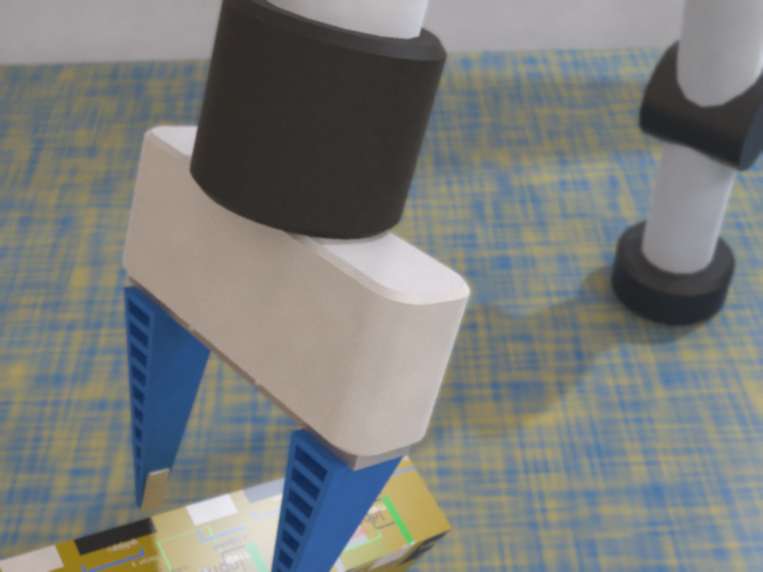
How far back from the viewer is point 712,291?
0.652 metres

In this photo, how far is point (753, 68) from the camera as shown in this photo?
1.816 ft

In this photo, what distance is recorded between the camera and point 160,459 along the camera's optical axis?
0.366 m

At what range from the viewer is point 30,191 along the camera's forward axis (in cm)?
78.2

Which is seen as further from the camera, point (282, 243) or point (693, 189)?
point (693, 189)

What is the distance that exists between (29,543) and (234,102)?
378mm

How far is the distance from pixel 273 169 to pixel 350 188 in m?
0.021

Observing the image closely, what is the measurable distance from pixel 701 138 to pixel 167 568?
0.399m

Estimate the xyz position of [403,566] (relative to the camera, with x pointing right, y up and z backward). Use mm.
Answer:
(9, -107, -395)

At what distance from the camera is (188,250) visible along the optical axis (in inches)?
12.31

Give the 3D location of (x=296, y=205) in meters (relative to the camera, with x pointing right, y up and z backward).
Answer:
(-0.022, 0.021, -0.269)

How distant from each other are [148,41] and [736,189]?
0.571 metres

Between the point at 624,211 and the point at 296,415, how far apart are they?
51.4 centimetres

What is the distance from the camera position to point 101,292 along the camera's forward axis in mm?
701

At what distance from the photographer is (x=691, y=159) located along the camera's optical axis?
60.1 cm

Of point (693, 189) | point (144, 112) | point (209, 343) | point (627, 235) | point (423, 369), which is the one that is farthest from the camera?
point (144, 112)

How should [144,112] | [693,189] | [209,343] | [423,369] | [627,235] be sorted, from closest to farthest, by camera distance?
[423,369] < [209,343] < [693,189] < [627,235] < [144,112]

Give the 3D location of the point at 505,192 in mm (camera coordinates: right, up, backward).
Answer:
(93, 70, -776)

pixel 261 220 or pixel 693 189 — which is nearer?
pixel 261 220

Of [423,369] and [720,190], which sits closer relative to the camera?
[423,369]

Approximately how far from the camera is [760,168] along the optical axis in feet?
2.605

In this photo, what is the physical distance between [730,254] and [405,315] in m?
0.467

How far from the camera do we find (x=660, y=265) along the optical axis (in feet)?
2.165
